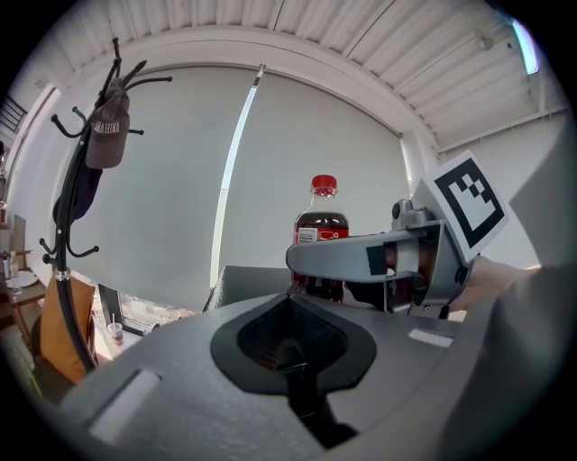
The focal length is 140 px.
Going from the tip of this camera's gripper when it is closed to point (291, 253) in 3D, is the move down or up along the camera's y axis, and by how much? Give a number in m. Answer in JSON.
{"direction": "up", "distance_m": 0.034}

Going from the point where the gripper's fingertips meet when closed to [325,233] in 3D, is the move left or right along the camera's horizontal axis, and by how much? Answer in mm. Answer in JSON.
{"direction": "right", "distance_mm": 24}

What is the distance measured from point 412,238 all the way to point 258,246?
672 millimetres

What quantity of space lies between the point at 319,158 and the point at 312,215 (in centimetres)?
88.2

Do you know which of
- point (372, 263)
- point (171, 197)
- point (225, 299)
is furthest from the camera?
point (171, 197)

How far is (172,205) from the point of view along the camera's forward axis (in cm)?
57.2

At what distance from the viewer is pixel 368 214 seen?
3.127 feet

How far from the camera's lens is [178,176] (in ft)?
1.918

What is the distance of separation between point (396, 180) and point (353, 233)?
87.0 centimetres

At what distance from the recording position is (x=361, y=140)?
1.013 m

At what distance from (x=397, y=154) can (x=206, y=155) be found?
1870 mm

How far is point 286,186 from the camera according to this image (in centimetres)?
76.3

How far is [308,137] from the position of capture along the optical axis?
2.754ft

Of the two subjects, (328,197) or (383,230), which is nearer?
(328,197)

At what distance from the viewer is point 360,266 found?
82 millimetres

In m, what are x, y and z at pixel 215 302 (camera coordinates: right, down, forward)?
(-0.104, 0.106, 0.168)

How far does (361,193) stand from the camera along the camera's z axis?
0.948 meters

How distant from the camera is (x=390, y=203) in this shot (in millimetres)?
1065

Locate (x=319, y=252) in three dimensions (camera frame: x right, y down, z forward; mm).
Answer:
(22, 17, 95)

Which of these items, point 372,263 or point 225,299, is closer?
point 372,263

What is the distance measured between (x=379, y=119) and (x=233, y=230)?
6.294 ft

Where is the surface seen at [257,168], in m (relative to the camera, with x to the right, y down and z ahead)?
(-0.175, -0.343, 0.719)

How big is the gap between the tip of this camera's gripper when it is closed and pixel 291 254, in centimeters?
3.4

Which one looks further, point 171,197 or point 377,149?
point 377,149

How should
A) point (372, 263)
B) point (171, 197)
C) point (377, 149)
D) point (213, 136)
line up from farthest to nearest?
1. point (377, 149)
2. point (213, 136)
3. point (171, 197)
4. point (372, 263)

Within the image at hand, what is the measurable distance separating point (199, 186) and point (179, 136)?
0.381m

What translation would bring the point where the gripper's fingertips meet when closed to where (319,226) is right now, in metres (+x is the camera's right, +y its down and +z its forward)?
(0.020, -0.056, 0.010)
